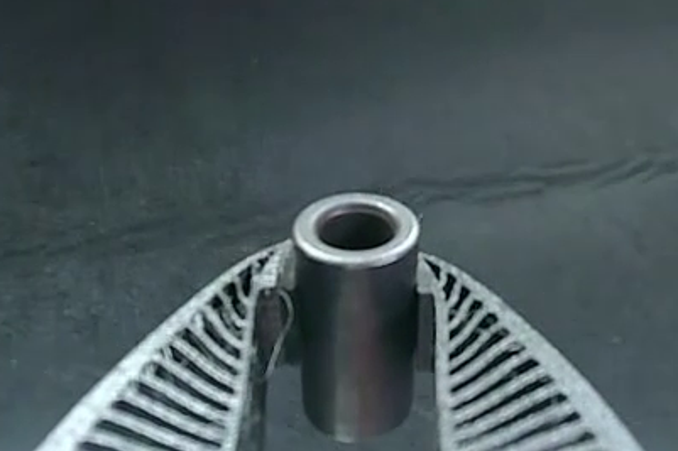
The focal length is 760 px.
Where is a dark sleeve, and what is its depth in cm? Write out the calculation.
Location: (352, 335)
Endpoints: (356, 193), (356, 440)
Size in the image = 440 - 193 = 247 px
True size ≈ 4.3 cm
Depth = focal length * true size / size in the image = 760 * 4.3 / 247 = 13.2 cm
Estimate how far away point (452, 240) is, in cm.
32.4
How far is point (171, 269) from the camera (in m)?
0.28
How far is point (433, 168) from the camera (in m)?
0.34
